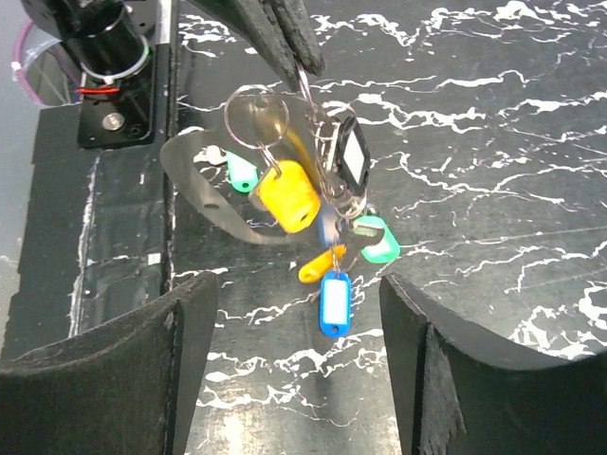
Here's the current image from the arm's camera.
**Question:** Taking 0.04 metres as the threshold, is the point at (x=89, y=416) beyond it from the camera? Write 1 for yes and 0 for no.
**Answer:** 1

